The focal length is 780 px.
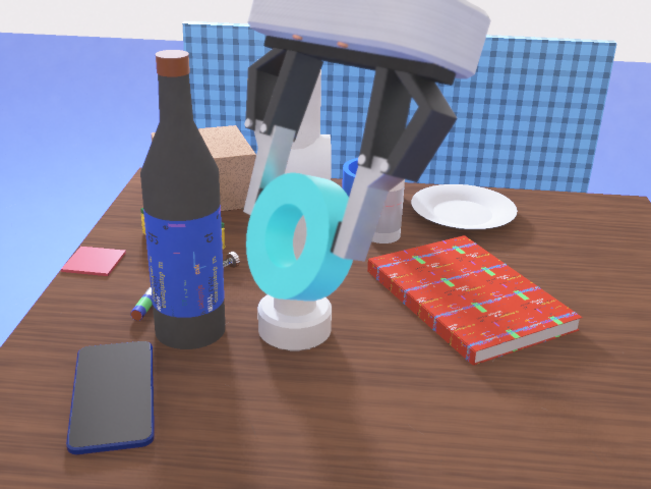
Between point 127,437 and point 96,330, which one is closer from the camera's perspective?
point 127,437

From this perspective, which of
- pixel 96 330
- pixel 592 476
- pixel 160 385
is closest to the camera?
pixel 592 476

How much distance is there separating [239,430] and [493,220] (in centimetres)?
53.3

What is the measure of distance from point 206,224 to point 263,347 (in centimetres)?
15.1

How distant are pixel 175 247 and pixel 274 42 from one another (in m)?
0.38

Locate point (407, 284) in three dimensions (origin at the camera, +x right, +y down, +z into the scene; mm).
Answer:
(96, 47, 912)

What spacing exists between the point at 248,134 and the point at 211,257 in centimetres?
84.1

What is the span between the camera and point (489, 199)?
1.15 meters

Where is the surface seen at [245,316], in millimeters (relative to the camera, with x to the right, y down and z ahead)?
(-90, 81, 877)

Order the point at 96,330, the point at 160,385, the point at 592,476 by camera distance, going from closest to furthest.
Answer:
the point at 592,476
the point at 160,385
the point at 96,330

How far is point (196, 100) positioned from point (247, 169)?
524mm

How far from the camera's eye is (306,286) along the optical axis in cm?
37.2

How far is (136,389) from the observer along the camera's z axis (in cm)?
74.6

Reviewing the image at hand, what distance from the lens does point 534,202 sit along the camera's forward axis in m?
1.17

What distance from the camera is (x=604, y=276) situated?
977 millimetres

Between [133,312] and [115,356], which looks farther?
[133,312]

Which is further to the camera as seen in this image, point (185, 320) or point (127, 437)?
point (185, 320)

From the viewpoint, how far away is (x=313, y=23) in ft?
1.18

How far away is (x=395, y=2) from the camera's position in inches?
12.74

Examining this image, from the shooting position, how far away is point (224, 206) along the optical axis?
1.11 meters

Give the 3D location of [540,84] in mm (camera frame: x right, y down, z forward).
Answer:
(411, -306, 1490)

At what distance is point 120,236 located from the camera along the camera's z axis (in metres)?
1.04

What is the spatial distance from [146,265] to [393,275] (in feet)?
1.00
